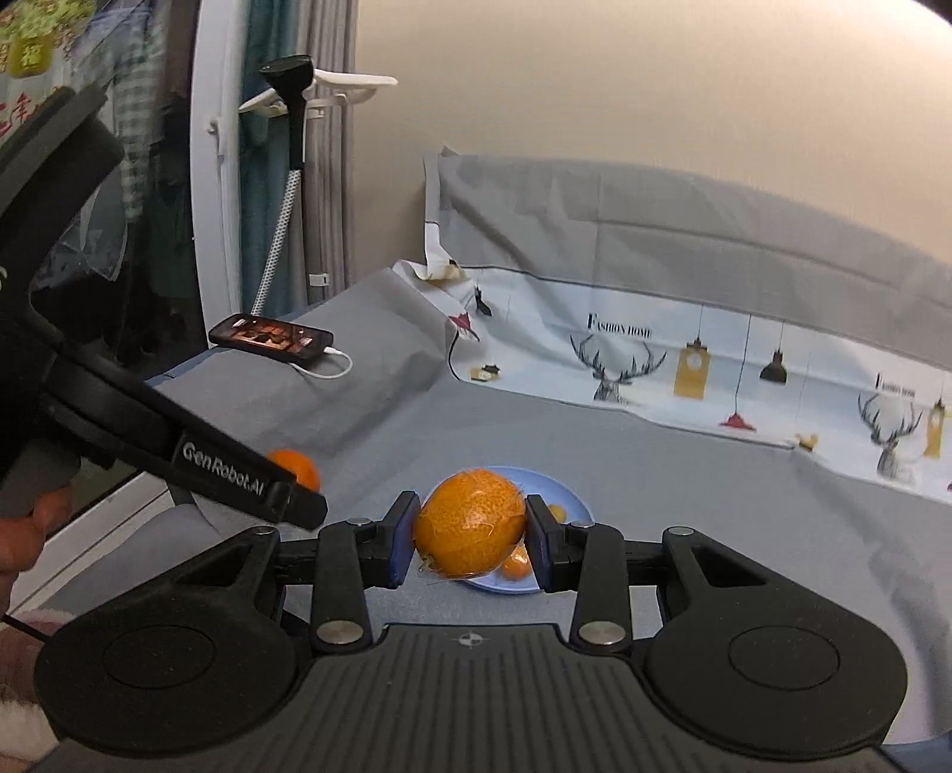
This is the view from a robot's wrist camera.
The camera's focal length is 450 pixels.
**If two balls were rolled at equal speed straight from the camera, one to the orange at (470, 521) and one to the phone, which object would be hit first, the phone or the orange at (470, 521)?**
the orange

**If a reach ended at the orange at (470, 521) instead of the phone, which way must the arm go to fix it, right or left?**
left

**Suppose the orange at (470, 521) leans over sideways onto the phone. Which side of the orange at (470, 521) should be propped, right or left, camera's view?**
left

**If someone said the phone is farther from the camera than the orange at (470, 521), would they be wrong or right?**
right

